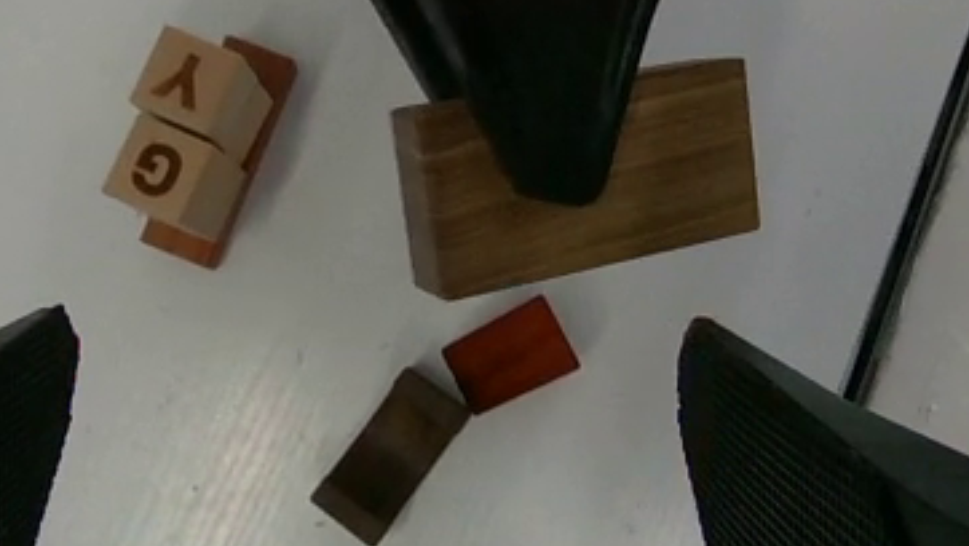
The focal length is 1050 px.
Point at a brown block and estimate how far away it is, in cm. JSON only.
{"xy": [376, 477], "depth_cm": 39.0}
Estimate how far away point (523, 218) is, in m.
0.16
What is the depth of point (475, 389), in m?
0.40
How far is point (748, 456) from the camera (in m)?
0.12
